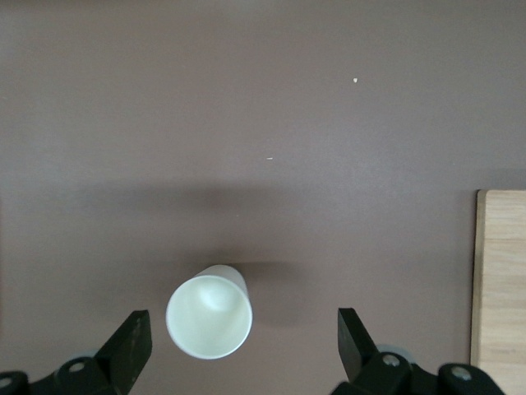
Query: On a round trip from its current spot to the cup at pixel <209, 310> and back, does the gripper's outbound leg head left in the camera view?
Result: Yes.
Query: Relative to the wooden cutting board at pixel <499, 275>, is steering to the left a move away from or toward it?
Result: Away from.
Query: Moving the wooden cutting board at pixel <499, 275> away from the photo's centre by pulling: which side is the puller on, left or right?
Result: Right.
